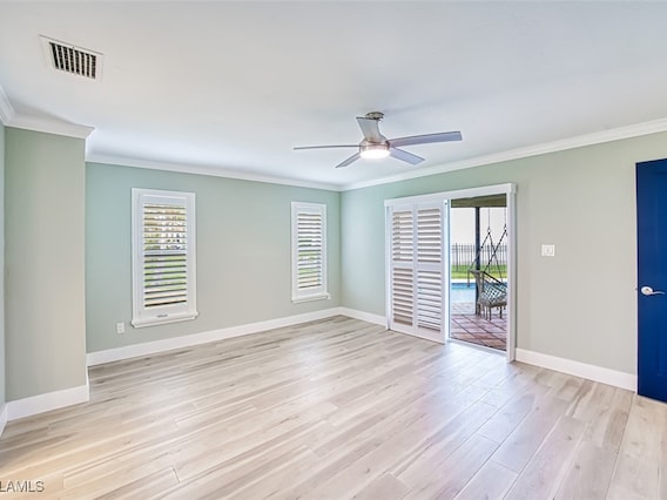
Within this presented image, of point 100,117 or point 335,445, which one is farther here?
point 100,117

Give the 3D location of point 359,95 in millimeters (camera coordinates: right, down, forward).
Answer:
(192, -1112, 2409)

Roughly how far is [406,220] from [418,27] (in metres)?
3.62

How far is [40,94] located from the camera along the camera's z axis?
7.91 ft

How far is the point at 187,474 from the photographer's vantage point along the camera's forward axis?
211 cm

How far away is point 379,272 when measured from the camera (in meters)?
5.73

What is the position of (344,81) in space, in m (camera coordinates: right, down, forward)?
(0.07, -1.11, 2.20)

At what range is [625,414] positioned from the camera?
273cm

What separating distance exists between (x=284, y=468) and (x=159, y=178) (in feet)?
12.6

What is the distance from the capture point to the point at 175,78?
2.18m

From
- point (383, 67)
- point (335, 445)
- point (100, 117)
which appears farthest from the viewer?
point (100, 117)

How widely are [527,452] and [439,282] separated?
2619 millimetres

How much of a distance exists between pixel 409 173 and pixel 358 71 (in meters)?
3.18

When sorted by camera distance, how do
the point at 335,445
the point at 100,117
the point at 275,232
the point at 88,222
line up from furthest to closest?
the point at 275,232 → the point at 88,222 → the point at 100,117 → the point at 335,445

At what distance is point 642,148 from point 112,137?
16.8 ft

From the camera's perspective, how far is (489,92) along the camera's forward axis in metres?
2.37

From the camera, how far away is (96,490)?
199cm

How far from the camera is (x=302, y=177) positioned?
5480 millimetres

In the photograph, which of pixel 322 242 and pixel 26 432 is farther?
pixel 322 242

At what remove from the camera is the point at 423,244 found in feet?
16.1

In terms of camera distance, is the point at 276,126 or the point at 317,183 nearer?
the point at 276,126

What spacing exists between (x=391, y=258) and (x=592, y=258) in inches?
104

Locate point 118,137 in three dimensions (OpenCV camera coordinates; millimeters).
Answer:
(-2168, -1131, 3409)
